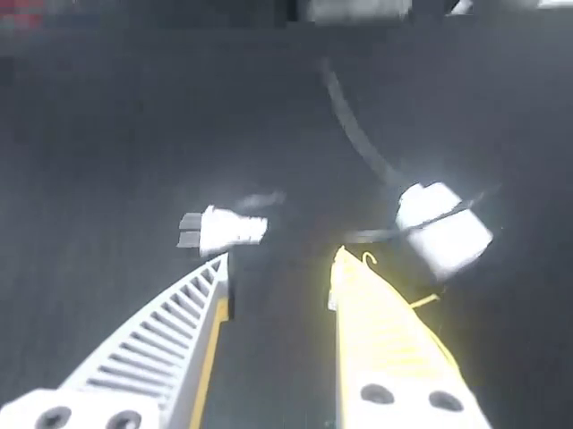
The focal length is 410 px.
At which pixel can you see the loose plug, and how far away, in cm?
(224, 229), 28.6 cm

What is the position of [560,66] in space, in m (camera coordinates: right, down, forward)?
(0.246, -0.122, 0.352)

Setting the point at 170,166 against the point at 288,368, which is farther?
the point at 170,166

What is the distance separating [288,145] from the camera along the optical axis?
32.4cm

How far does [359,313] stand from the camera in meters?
0.10

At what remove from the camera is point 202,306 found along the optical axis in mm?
109

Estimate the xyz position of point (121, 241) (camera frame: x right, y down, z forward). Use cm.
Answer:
(-10.9, 2.4, 28.6)

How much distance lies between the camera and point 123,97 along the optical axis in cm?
37.2

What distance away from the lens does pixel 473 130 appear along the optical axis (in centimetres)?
31.9

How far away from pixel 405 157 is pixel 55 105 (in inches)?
12.23

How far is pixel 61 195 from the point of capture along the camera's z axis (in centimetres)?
31.3

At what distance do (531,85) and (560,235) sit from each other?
145 mm

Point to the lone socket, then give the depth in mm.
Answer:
[443,227], 275 mm

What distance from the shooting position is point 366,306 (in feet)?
0.35

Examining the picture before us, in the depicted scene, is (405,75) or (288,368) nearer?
(288,368)

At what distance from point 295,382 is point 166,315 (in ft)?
0.49

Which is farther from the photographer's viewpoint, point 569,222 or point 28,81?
point 28,81

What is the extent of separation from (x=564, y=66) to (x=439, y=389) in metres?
0.39

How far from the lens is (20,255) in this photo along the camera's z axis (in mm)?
286
